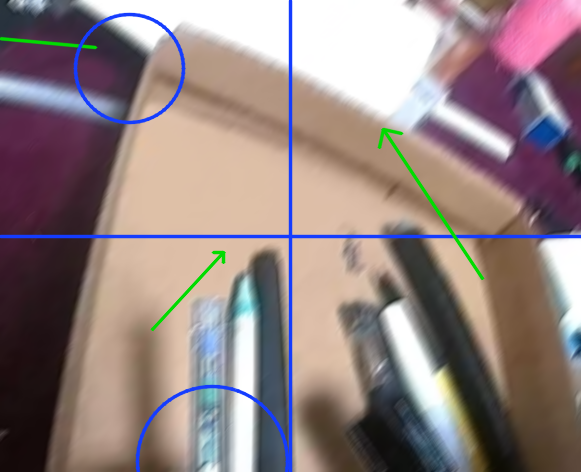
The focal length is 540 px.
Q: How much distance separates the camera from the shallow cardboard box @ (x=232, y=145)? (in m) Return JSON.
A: {"answer_m": 0.224}
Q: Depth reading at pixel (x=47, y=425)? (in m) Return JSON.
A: {"answer_m": 0.134}
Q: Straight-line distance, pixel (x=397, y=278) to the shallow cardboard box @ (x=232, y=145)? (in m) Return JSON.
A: {"answer_m": 0.089}
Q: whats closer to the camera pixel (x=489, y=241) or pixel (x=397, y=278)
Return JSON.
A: {"answer": "pixel (x=397, y=278)"}
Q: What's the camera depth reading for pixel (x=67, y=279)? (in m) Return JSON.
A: {"answer_m": 0.163}
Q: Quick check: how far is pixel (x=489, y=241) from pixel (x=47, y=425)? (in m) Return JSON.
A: {"answer_m": 0.240}
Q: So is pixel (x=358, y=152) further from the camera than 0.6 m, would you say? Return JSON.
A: {"answer": false}
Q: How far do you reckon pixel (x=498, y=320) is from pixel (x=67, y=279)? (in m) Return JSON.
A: {"answer_m": 0.203}
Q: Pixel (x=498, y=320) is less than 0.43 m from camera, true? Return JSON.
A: {"answer": true}
